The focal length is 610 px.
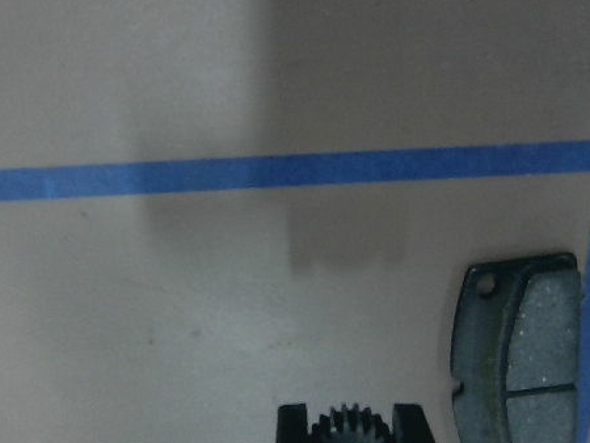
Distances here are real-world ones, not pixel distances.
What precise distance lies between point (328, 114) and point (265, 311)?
0.067m

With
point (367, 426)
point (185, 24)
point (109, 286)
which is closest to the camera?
point (367, 426)

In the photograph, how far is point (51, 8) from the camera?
0.165 meters

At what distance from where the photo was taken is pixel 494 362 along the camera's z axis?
0.658ft

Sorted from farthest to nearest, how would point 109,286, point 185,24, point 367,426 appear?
1. point 109,286
2. point 185,24
3. point 367,426

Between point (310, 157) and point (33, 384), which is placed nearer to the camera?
point (310, 157)

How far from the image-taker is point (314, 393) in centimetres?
21.1

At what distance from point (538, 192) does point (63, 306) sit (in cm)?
15.4

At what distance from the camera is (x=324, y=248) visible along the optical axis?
19.2 cm

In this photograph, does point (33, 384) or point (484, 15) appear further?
point (33, 384)

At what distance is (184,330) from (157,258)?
0.088 feet

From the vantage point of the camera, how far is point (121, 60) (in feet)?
0.559

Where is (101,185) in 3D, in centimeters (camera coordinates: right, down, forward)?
(-5.8, -1.1, 18.3)

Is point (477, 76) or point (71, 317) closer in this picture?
point (477, 76)

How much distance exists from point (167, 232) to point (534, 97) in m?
0.117

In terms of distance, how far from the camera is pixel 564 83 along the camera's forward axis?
17.6cm

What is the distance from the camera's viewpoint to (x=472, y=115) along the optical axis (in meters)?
0.179

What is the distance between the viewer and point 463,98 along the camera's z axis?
177 millimetres

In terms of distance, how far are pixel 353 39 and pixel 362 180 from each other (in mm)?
41

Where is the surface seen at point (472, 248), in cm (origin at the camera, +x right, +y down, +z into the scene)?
(5.7, 0.9, 19.4)

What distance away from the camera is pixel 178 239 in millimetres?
189

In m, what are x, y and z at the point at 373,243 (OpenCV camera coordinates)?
(0.025, 0.007, 0.192)

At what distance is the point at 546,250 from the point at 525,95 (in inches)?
2.03
